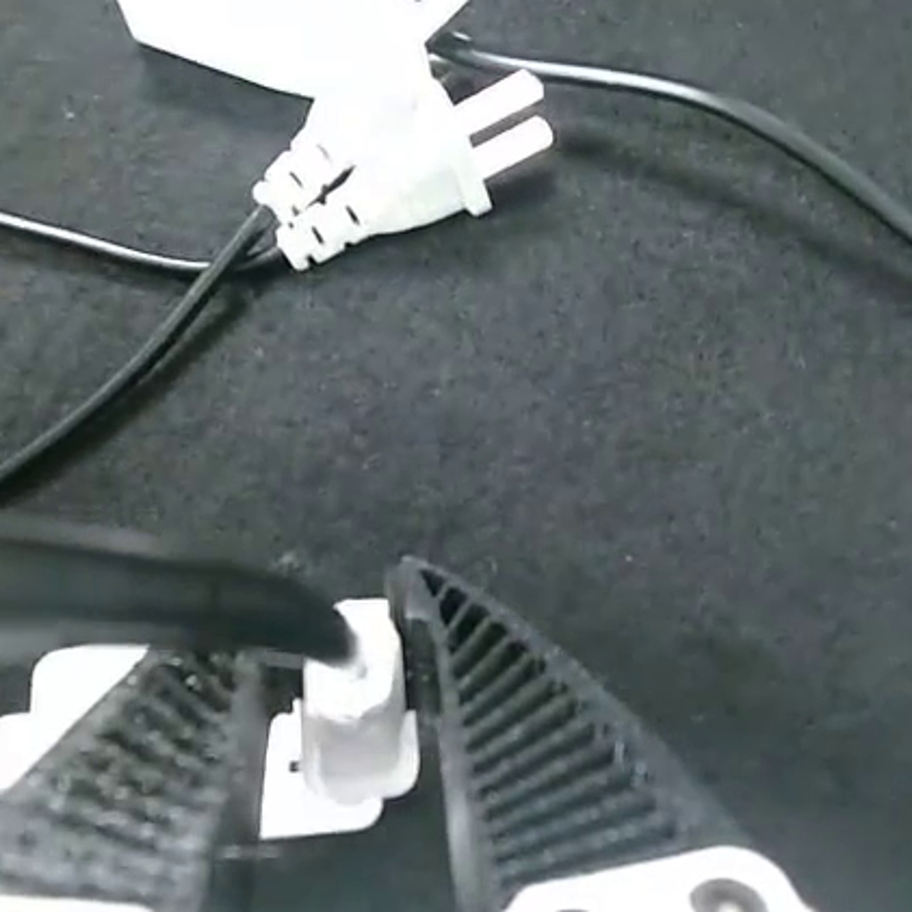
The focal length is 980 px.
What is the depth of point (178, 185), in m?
0.189
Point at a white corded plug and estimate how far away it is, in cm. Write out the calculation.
Location: (375, 92)
Opposite edges: (304, 208), (413, 1)
Apparent size = √((413 - 304)² + (208 - 1)²) = 234 px
Physical size ≈ 4.4 cm
Depth = focal length × physical size / apparent size = 980 × 4.4 / 234 = 18.4 cm
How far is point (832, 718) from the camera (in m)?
0.153
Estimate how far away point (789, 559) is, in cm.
16.1
